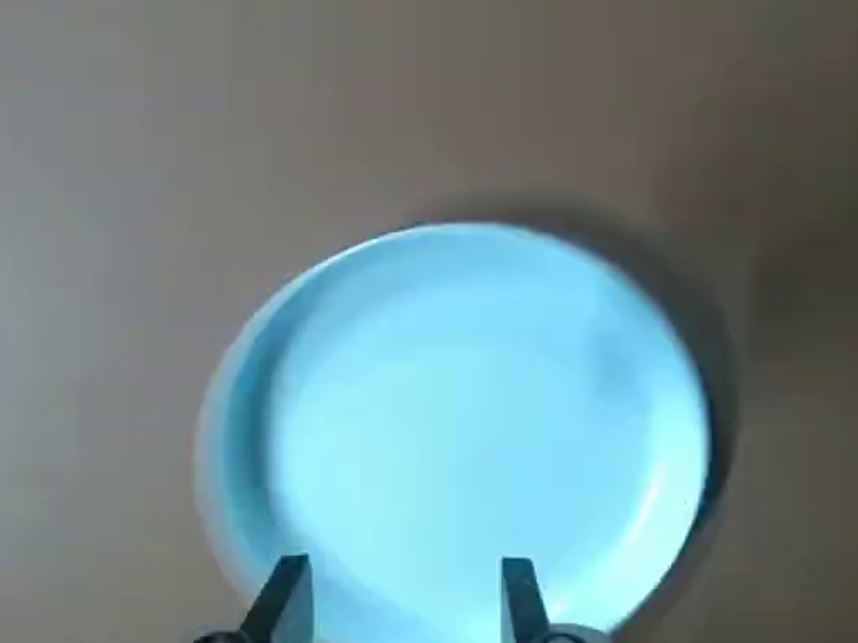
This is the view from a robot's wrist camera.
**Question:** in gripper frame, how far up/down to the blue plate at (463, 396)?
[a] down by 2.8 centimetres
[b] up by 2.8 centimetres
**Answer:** b

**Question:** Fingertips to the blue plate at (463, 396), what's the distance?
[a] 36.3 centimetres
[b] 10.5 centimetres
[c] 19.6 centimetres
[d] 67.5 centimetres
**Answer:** b

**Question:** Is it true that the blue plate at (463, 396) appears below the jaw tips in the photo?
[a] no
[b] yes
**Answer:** a

